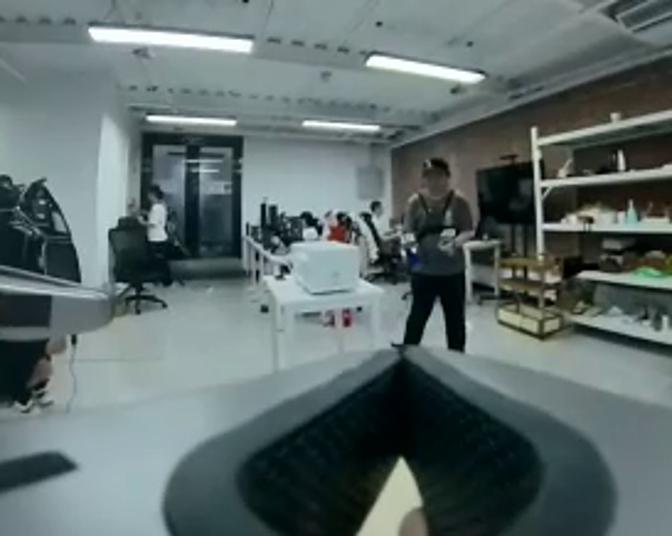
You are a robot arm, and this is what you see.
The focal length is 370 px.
<question>Is the surface at (x=60, y=175) in front of the surface at (x=208, y=227), as seen from the camera? Answer yes or no.</question>
<answer>yes</answer>
<question>How much is the distance from the surface at (x=535, y=67) to the surface at (x=658, y=239)?</question>
<answer>The vector from the surface at (x=535, y=67) to the surface at (x=658, y=239) has a length of 2.32 meters.</answer>
<question>Give the depth of the surface at (x=518, y=134) relative to the camera.</question>
<answer>The z-distance from the camera to the surface at (x=518, y=134) is 4.05 meters.</answer>
<question>The surface at (x=658, y=239) closer than 2 meters to the lens? Answer yes or no.</question>
<answer>no</answer>
<question>how far between the surface at (x=402, y=318) and the surface at (x=518, y=134)</question>
<answer>The actual distance between the surface at (x=402, y=318) and the surface at (x=518, y=134) is close to 2.67 meters.</answer>
